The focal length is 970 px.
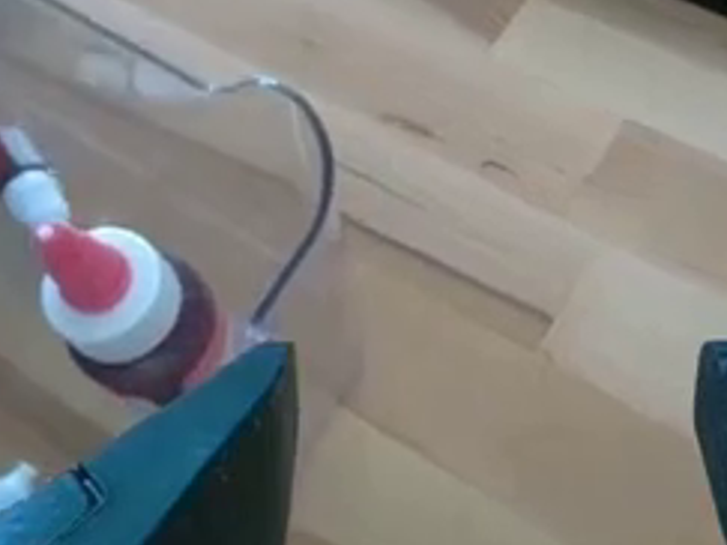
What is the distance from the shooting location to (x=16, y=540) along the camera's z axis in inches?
2.58

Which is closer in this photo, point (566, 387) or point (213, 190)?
point (566, 387)

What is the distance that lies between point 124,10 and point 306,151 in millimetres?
100

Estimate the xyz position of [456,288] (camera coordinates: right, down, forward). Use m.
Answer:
(0.030, 0.005, 0.309)

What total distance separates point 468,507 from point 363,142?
0.421ft

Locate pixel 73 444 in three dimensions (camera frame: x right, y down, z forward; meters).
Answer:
(-0.089, 0.053, 0.310)

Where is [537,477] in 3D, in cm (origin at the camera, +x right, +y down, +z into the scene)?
(5.1, 5.9, 28.2)

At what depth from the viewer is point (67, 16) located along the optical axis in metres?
0.38

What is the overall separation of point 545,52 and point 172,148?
0.447 ft

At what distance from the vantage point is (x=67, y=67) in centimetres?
37.0

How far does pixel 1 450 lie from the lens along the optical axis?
31.3cm

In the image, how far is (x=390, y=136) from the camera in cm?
33.6

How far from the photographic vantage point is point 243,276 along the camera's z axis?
1.061 ft

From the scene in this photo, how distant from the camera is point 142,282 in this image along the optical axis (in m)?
0.20

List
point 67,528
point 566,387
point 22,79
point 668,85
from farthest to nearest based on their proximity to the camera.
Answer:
point 22,79
point 668,85
point 566,387
point 67,528

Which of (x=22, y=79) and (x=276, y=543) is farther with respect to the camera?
(x=22, y=79)

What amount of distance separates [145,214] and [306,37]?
0.09 m

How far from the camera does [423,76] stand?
1.125 feet

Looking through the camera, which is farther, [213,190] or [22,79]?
[22,79]

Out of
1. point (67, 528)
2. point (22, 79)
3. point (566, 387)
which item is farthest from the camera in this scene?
point (22, 79)

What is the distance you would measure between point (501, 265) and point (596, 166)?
0.05m

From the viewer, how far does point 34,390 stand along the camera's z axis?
12.58 inches

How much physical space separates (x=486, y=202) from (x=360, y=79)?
0.221ft
